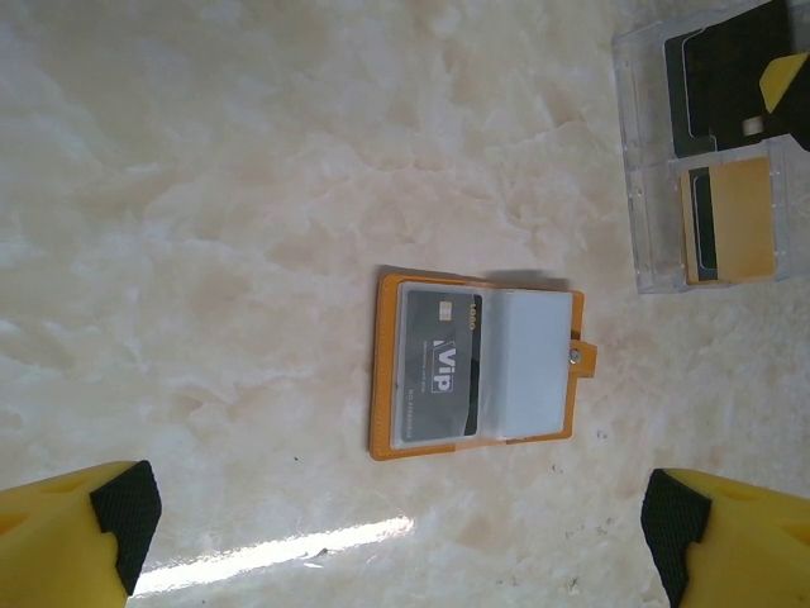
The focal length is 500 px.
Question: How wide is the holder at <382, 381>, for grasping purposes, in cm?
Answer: 10.3 centimetres

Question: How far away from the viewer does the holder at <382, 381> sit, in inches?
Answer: 10.9 inches

